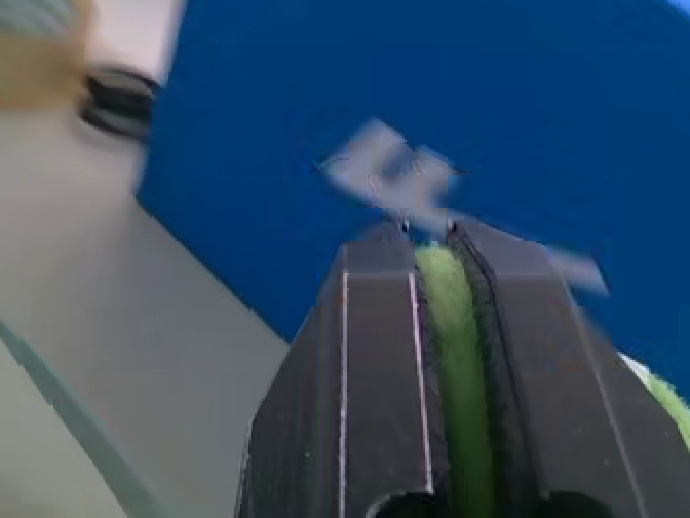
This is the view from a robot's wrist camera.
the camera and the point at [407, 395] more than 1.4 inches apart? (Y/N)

Y

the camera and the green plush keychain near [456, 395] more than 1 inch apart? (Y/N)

Y

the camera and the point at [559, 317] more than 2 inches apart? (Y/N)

Y

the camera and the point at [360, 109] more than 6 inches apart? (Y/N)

Y

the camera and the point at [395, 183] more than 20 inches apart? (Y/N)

N

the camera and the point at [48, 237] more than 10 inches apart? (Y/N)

Y

